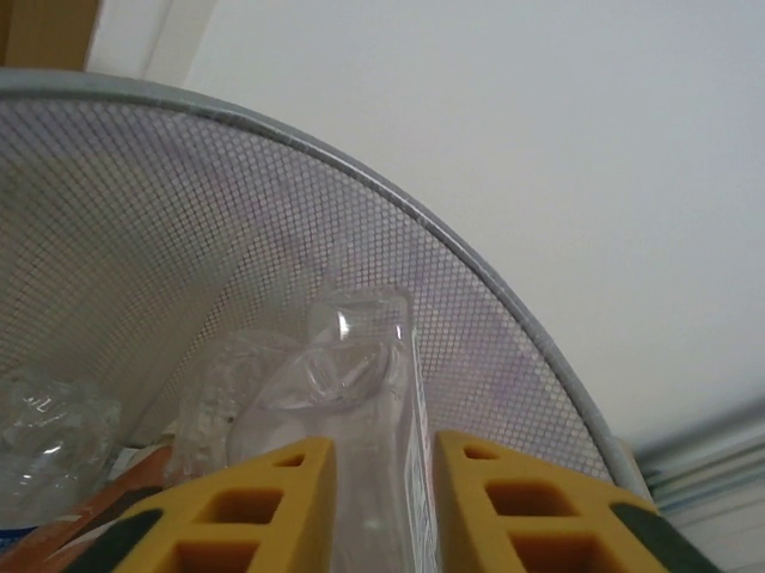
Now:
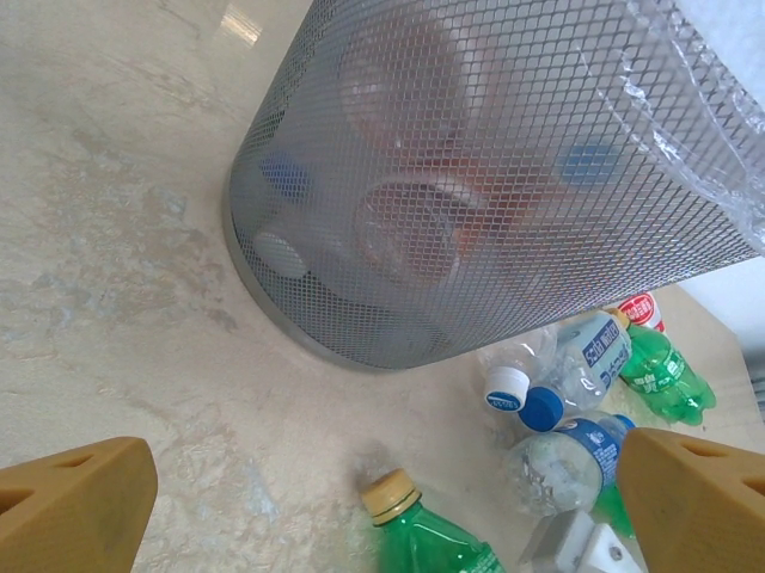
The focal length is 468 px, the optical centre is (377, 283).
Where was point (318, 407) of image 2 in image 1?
out of view
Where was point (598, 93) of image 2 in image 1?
out of view
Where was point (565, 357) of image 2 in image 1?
out of view
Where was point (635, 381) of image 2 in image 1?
out of view
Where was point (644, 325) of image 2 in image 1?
hidden
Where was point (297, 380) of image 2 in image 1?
out of view
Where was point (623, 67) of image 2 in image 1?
out of view
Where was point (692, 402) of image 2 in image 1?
out of view
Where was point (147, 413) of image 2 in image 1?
out of view
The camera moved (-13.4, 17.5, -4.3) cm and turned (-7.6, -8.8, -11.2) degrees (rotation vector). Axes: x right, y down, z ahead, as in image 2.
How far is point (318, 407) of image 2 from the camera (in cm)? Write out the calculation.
In image 1: out of view, so can't triangulate
Depth by eye ≈ 28.8 cm
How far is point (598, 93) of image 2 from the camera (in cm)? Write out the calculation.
In image 1: out of view, so can't triangulate
Depth by eye ≈ 12.2 cm
